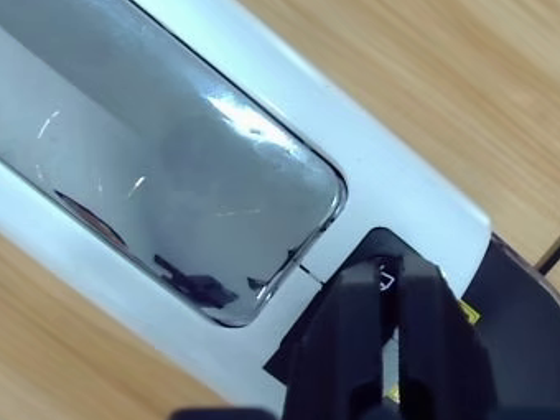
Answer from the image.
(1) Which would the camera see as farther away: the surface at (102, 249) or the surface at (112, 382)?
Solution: Of the two, the surface at (102, 249) and the surface at (112, 382), the farther is the surface at (112, 382).
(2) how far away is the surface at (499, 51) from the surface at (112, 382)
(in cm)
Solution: The segment joining the surface at (112, 382) and the surface at (499, 51) has a length of 35.3 centimetres.
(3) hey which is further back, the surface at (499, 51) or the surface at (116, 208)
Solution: Comparing how far the surface at (499, 51) and the surface at (116, 208) are from the camera, the farther is the surface at (499, 51).
